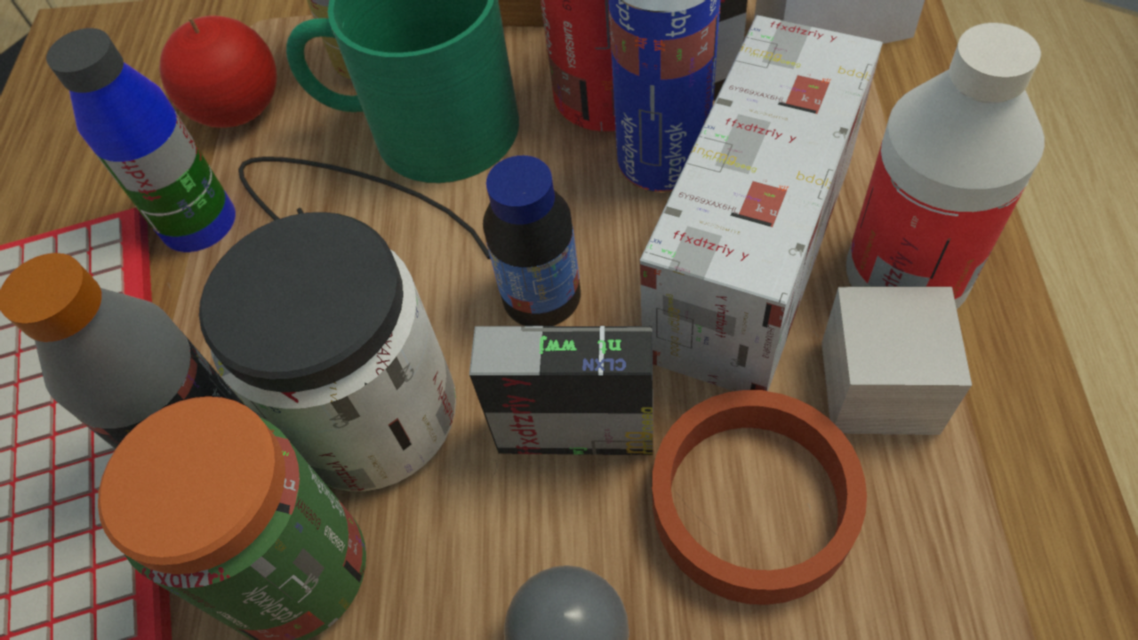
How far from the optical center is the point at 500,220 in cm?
41.3

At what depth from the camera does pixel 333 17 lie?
47.2cm

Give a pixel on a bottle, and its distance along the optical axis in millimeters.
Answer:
[531, 243], 415 millimeters

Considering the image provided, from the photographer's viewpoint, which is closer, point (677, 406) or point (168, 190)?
point (677, 406)

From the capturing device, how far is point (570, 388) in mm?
375

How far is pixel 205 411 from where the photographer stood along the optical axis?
1.080 feet

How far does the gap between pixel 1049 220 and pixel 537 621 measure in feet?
4.080

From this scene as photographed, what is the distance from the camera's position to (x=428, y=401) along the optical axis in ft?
1.328

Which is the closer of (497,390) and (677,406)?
(497,390)

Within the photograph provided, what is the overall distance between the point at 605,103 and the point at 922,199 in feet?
0.651

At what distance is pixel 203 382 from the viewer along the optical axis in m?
0.381

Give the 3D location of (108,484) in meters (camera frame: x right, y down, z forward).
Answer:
(-0.162, 0.058, 0.317)

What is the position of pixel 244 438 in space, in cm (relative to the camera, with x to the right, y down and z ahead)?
(-11.6, 4.2, 32.2)

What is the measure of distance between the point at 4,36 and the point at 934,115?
6.319 ft

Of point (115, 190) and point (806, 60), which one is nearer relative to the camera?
point (806, 60)

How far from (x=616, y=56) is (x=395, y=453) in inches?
8.65

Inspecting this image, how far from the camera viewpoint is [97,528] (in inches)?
16.54

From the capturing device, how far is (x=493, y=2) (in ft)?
1.538
